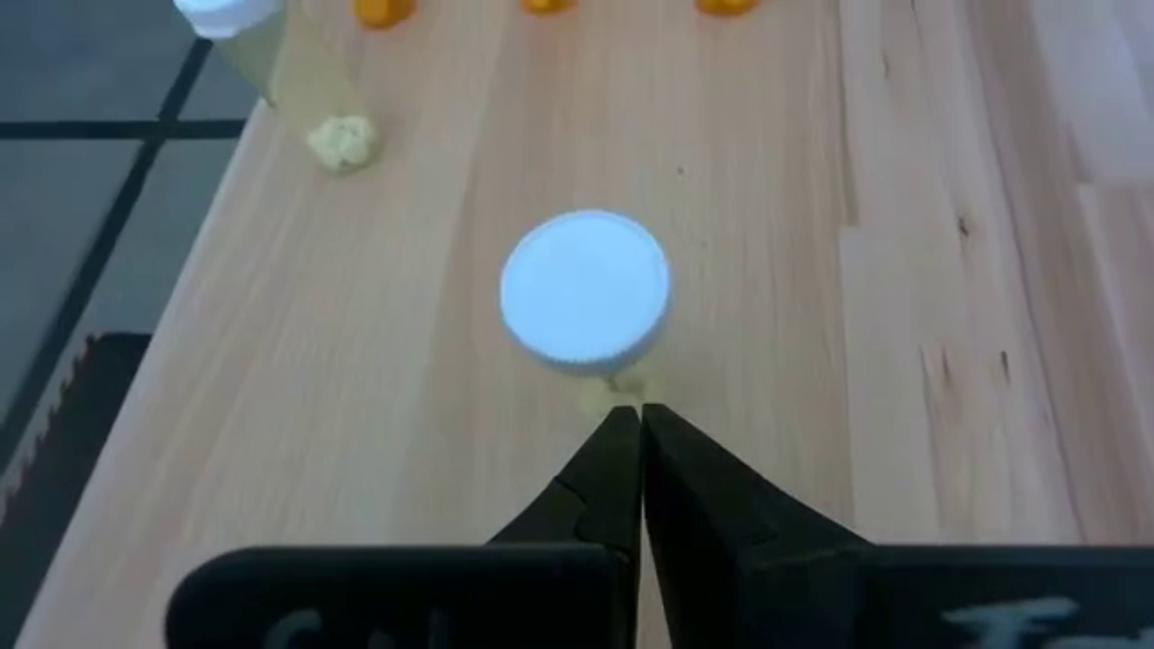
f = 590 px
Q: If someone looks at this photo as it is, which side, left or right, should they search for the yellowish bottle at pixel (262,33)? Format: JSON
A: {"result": "left"}
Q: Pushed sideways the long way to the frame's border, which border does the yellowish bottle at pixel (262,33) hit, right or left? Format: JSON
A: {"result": "right"}
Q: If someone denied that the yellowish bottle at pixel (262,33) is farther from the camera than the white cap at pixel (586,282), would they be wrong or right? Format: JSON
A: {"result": "wrong"}
